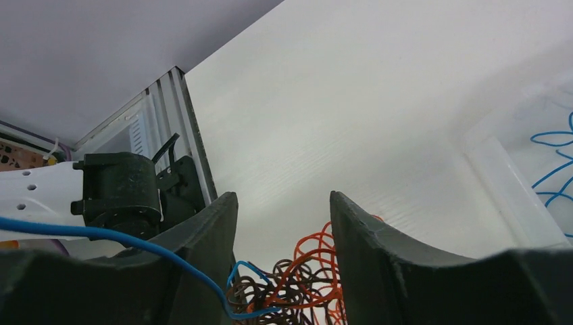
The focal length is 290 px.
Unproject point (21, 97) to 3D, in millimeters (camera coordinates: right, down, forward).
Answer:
(-453, -113, 499)

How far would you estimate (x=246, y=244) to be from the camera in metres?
0.35

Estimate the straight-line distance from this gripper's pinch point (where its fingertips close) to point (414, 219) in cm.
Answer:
18.7

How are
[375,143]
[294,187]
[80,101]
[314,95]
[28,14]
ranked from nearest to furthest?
[375,143], [294,187], [314,95], [28,14], [80,101]

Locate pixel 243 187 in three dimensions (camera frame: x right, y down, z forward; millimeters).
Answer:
(-54, 32, 383)

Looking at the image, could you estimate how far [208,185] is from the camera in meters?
0.41

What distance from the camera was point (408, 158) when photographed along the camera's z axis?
1.000 ft

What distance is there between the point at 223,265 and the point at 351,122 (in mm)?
272

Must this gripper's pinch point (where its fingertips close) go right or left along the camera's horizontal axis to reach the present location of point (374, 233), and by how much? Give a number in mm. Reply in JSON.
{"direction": "right", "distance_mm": 29}

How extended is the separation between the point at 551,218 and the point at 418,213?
0.319ft

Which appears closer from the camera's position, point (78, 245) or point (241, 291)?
point (241, 291)

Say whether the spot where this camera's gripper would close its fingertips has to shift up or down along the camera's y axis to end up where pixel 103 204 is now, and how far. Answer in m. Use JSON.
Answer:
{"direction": "down", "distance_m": 0.020}

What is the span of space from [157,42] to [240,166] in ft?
0.96

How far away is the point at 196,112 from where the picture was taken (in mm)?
479

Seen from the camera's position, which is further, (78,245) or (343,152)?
(78,245)

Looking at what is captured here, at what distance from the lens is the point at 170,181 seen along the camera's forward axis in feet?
1.40

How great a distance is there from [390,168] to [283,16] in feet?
1.02

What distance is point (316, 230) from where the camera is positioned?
32.0 centimetres

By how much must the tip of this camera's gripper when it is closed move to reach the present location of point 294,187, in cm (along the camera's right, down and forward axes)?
(1.3, 1.2, 20.2)

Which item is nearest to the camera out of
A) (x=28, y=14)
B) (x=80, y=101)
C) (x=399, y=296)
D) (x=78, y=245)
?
(x=399, y=296)

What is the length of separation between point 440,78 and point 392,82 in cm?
5.0

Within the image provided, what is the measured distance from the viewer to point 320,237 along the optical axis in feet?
1.03

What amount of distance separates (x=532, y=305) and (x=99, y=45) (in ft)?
1.96

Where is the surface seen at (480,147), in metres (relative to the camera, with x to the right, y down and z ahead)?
(0.166, -0.013, 0.247)

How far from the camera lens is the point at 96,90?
0.54m

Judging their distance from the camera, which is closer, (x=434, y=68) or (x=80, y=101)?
(x=434, y=68)

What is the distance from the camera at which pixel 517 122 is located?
248 millimetres
